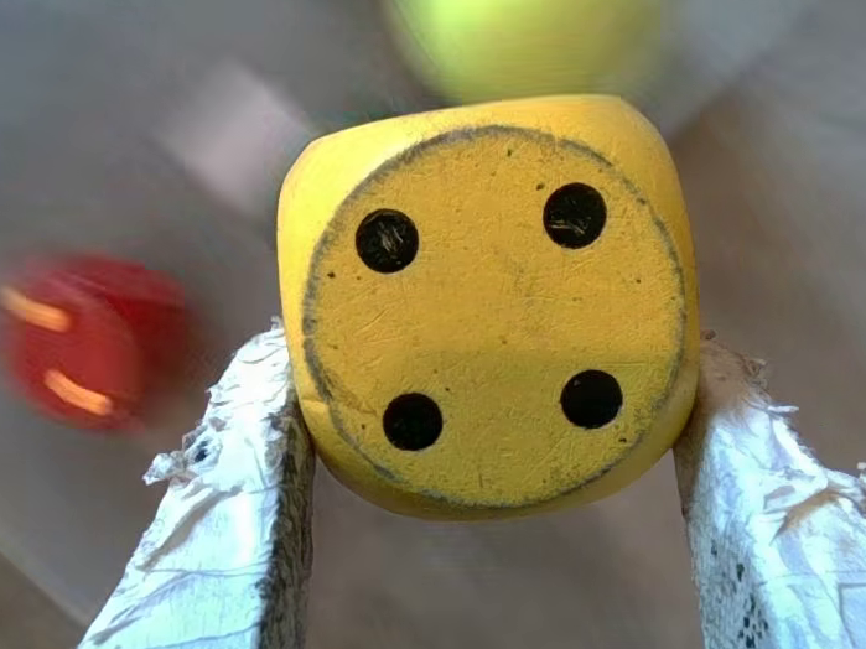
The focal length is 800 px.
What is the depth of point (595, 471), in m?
0.107
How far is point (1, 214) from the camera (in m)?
0.321
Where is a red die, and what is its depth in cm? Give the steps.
Pixel: (87, 337)
Edges: (94, 255), (98, 429)
Size in the image = √((98 - 94)² + (429 - 255)²) = 174 px
Actual size ≈ 6.3 cm
Depth = focal length · actual size / size in the image = 800 · 6.3 / 174 = 29.0 cm
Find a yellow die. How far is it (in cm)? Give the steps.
Pixel: (492, 305)
Edges: (288, 339), (696, 282)
Size in the image = √((696 - 288)² + (339 - 282)²) = 412 px
Actual size ≈ 5.4 cm
Depth = focal length · actual size / size in the image = 800 · 5.4 / 412 = 10.5 cm
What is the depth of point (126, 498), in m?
0.339
